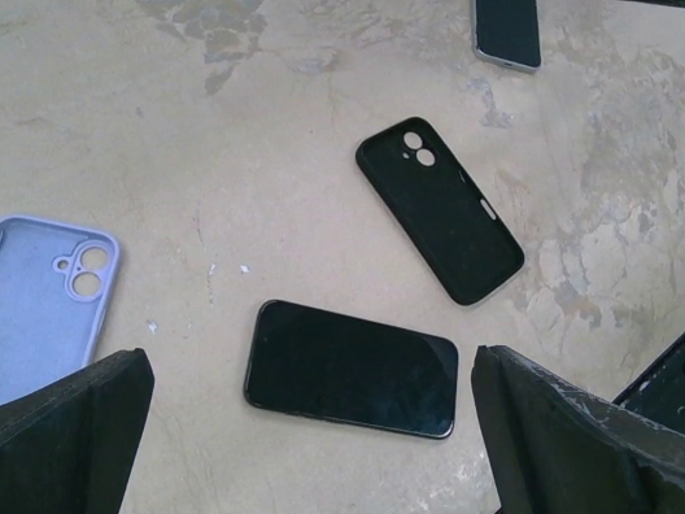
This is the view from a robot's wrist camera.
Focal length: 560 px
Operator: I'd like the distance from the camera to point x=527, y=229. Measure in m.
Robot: 0.465 meters
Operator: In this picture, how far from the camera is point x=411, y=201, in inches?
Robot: 17.1 inches
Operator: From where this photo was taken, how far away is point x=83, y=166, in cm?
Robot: 36.9 centimeters
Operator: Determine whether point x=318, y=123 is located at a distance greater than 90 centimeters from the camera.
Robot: no
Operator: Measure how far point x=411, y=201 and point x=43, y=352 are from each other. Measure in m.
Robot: 0.272 meters
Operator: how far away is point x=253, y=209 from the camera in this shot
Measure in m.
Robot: 0.396 meters
